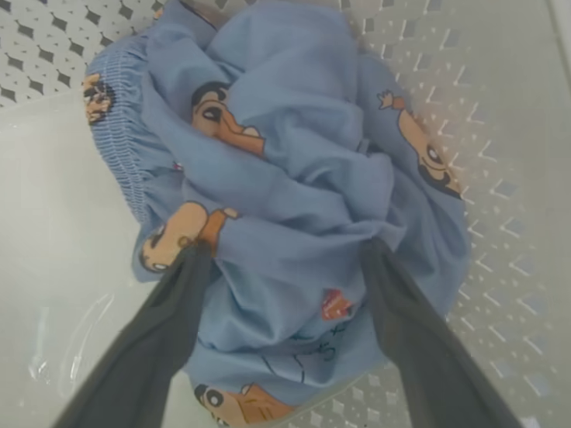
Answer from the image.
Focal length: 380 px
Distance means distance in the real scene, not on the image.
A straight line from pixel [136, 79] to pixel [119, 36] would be 1.1 inches long.
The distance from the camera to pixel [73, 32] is 4.9 inches.
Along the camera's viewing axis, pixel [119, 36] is 5.2 inches out.
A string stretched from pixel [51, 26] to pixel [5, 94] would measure 1.6 inches.
